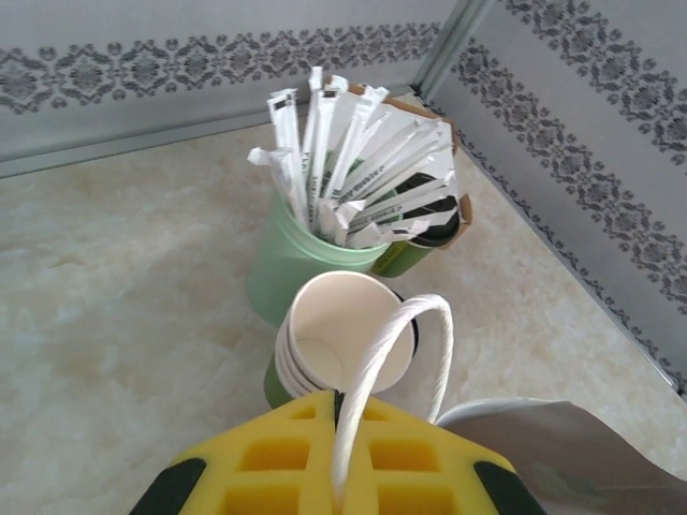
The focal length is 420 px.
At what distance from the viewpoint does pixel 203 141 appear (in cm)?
52.8

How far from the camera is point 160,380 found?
36.9cm

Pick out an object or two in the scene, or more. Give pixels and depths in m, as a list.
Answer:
- sticks (404, 229): 0.264 m

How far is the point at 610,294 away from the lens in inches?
27.16

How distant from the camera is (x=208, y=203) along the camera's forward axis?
0.482 m

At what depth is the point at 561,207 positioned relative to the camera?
702 mm

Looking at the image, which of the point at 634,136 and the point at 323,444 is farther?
the point at 634,136

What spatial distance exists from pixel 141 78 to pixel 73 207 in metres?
0.162

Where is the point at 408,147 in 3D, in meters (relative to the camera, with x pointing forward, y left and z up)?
(0.342, -0.058, 0.092)

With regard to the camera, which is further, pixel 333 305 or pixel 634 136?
pixel 634 136

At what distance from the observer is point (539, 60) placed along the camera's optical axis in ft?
2.123

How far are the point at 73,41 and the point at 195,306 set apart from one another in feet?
0.904

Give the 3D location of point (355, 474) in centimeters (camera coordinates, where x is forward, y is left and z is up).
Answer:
(6.1, -0.3, -3.1)

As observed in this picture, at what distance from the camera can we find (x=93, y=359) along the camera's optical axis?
0.359 metres

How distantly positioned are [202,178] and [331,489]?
1.589 feet

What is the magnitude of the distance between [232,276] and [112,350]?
0.434 ft

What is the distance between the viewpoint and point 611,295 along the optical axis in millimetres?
689

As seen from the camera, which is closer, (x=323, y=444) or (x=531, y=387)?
(x=323, y=444)
